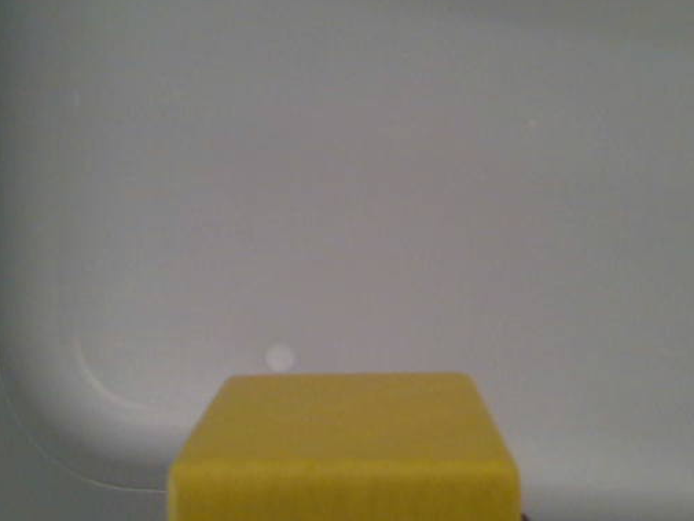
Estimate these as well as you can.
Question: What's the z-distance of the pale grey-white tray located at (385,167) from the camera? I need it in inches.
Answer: I'd estimate 17 inches.

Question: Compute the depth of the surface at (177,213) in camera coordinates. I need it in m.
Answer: Maybe 0.44 meters.

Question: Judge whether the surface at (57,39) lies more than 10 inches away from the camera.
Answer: yep

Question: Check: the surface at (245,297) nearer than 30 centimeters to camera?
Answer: nope

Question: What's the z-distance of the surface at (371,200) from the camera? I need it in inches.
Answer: Close to 17 inches.

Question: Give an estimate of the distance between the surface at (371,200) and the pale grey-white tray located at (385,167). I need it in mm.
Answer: 19 millimeters

